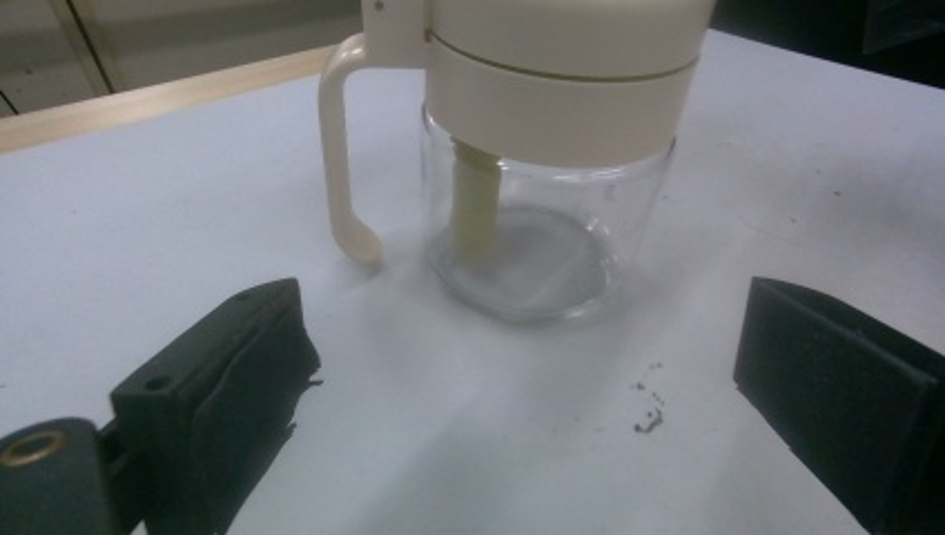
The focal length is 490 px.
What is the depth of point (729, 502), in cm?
13.9
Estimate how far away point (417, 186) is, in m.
0.247
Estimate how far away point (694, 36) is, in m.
0.127
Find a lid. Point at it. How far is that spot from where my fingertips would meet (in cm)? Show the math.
Where the fingertips would meet: at (514, 299), depth ~ 11.4 cm
Lid: at (562, 39), depth ~ 11.3 cm
Forward = object depth - fingertip depth = 11.3 - 11.4 = -0.1 cm
Right of the fingertips ~ 1.2 cm
Down from the fingertips ~ -6.1 cm
Total distance = sqrt(forward**2 + right**2 + down**2) = sqrt((-0.1)**2 + 1.2**2 + (-6.1)**2) = 6.2 cm
